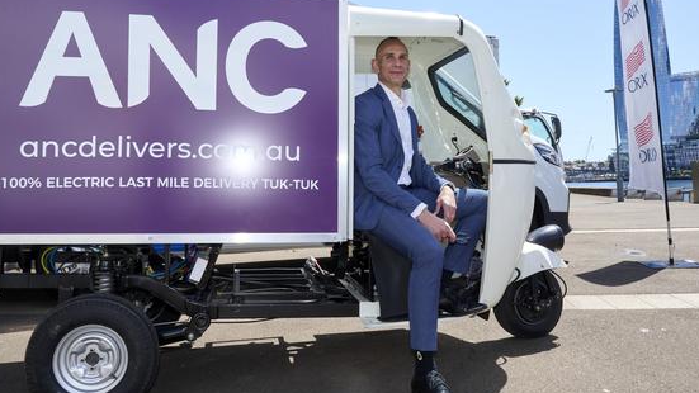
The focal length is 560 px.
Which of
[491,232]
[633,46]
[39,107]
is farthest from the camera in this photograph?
[633,46]

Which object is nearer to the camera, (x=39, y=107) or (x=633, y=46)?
(x=39, y=107)

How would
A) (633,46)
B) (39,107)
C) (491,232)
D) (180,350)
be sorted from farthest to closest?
(633,46) → (180,350) → (491,232) → (39,107)

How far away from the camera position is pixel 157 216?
10.1 feet

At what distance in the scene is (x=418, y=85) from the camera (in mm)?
4871

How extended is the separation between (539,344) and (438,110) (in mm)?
2082

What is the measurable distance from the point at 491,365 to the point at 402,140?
1.72m

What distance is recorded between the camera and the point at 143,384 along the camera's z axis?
3.05 meters

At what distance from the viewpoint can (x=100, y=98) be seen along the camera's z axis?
9.97ft

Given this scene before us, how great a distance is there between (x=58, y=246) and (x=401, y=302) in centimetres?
209

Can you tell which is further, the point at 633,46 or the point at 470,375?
the point at 633,46

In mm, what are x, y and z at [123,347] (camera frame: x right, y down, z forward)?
(-1247, 837, 3069)

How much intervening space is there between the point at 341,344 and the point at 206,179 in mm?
2068

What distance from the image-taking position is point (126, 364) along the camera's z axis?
306 cm

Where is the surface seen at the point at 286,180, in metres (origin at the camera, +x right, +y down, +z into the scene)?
(-0.37, -0.09, 3.23)

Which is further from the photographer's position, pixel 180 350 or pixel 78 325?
pixel 180 350

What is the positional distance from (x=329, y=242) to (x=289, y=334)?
5.93ft

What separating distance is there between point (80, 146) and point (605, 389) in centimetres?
342

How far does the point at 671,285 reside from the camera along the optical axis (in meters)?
6.62

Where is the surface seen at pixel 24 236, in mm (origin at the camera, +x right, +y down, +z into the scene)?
(-1753, 216, 2989)

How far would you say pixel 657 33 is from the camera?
18.2m

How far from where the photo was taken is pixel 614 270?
25.3ft

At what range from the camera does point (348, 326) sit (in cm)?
512
